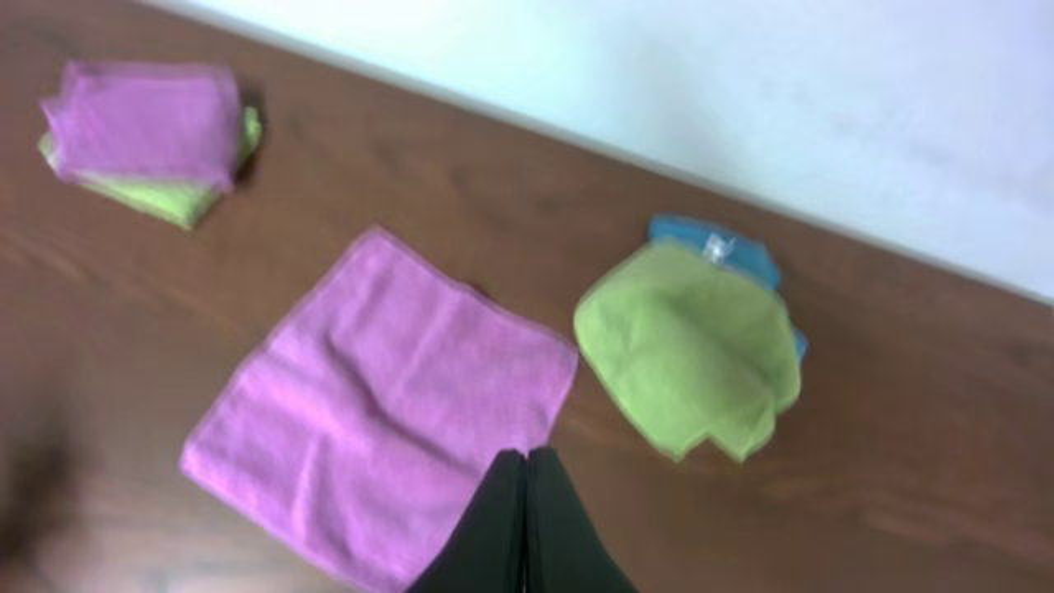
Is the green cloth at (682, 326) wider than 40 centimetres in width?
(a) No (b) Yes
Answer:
a
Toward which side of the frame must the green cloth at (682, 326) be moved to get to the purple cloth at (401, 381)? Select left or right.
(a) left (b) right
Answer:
a
